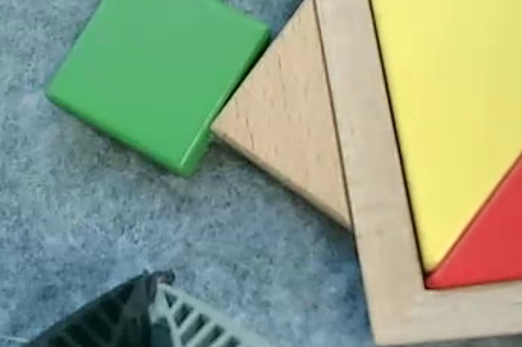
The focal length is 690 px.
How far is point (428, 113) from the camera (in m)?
0.129
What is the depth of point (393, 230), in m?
0.128
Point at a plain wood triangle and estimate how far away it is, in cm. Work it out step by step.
Pixel: (279, 116)
Opposite edges: (213, 128), (332, 109)
Span in pixels = sqrt((332 - 213)^2 + (128 - 109)^2) = 121 px
Actual span: about 2.4 cm
Depth = focal length * actual span / span in pixels = 690 * 2.4 / 121 = 13.7 cm
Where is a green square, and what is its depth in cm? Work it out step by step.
Pixel: (160, 55)
Opposite edges: (88, 24), (225, 101)
Span in pixels = sqrt((225 - 88)^2 + (101 - 24)^2) = 157 px
Actual span: about 3.5 cm
Depth = focal length * actual span / span in pixels = 690 * 3.5 / 157 = 15.4 cm
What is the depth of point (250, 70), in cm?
14.3
